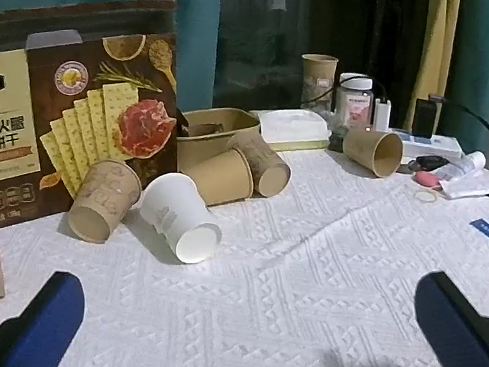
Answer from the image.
The longest visible dimension of the white cup seen at (x=172, y=204) is 10.2 cm.
Of the pair the plain brown paper cup seen at (x=221, y=178) and the white cup seen at (x=172, y=204), the one farther out is the plain brown paper cup.
The cracker box seen at (x=22, y=109) sits 39.9 cm from the camera.
The span of the white cup seen at (x=172, y=204) from edge to edge is 5.5 cm.
